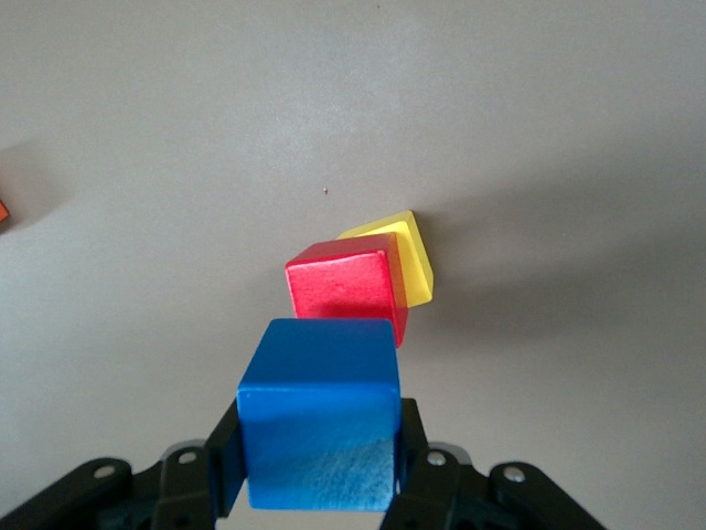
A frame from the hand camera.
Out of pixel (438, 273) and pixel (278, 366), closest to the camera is pixel (278, 366).
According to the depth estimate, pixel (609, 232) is 0.263 m from the camera.
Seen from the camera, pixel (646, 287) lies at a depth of 0.267 m.
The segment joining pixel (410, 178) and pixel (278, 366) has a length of 0.171 m.
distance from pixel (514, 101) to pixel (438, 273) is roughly 0.116 m
